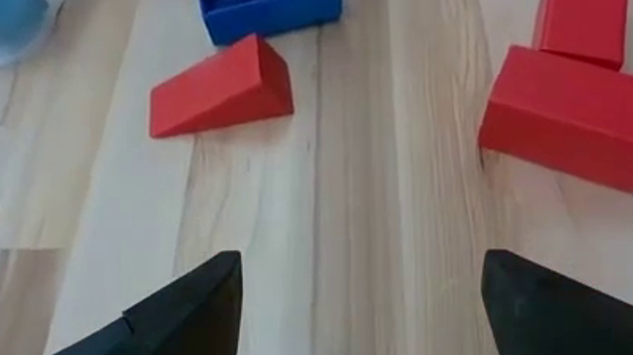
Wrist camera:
Input: How far away does the surface at <533, 319> sit from the point where this was shot?
Output: 86 millimeters
Input: Between the surface at <162, 116> and the surface at <132, 10>, how far is it?
Output: 80 millimeters
Input: Give the range difference of the surface at <162, 116> relative to the surface at <563, 246>.
Output: 43 millimeters
Input: Report the depth value at the surface at <207, 202>.
Output: 209 millimeters
Input: Please report the distance between the lens and the surface at <132, 10>.
Output: 271 millimeters
Input: Measure the surface at <54, 29> to the surface at <116, 211>, straight line.
Output: 123 millimeters
Input: distance from camera to the surface at <54, 29>?
Output: 270 millimeters
